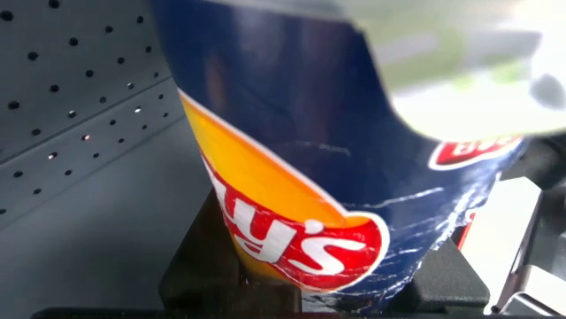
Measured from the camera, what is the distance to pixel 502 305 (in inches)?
15.87
